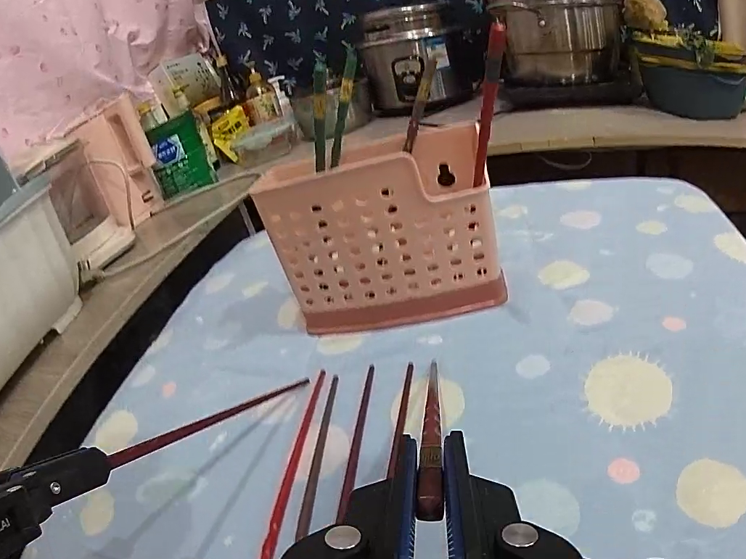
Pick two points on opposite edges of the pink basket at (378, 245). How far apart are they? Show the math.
Actual size ≈ 16.0 cm
Edge pixels: (360, 145), (401, 324)
Apparent size = √((401 - 360)² + (324 - 145)²) = 184 px
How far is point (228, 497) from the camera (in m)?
0.281
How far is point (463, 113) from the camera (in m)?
0.860
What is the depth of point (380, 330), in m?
0.386
